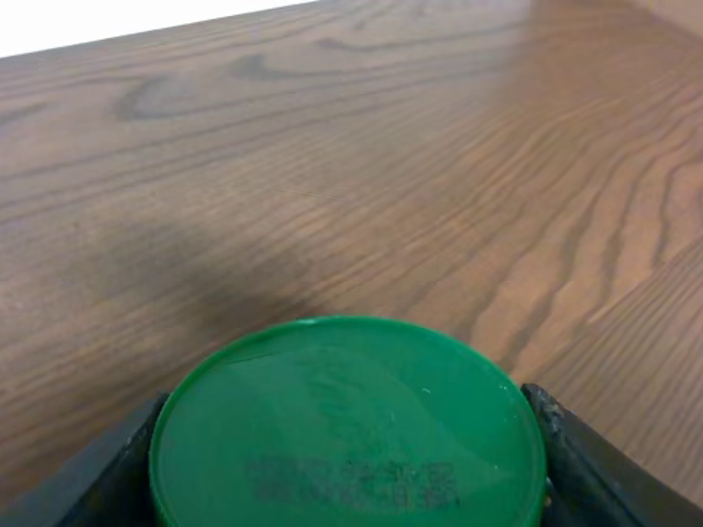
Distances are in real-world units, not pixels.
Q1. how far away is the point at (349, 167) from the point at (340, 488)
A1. 23.7 centimeters

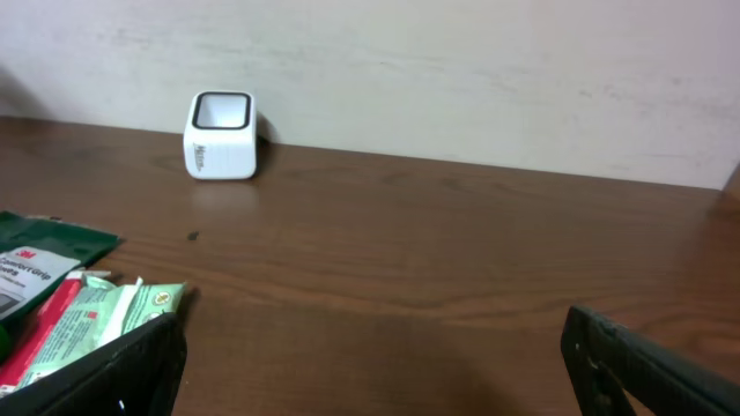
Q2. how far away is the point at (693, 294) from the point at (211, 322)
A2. 46.7 centimeters

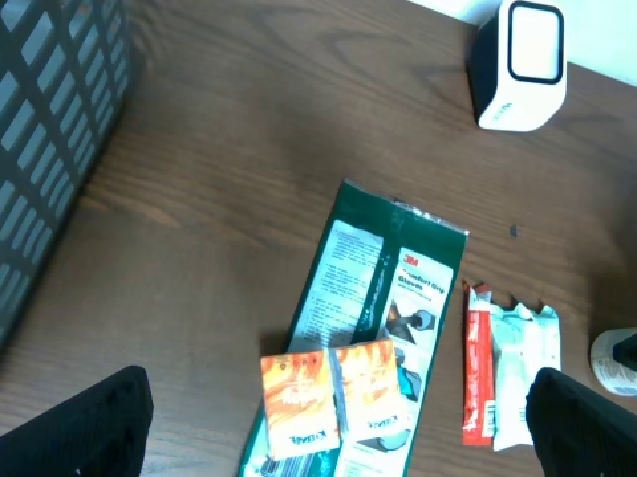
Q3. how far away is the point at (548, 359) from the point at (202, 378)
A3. 32.2 centimeters

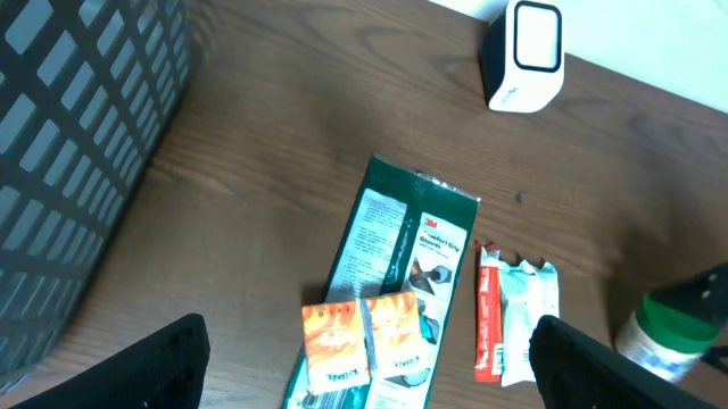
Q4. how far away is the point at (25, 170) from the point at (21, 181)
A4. 0.6 centimeters

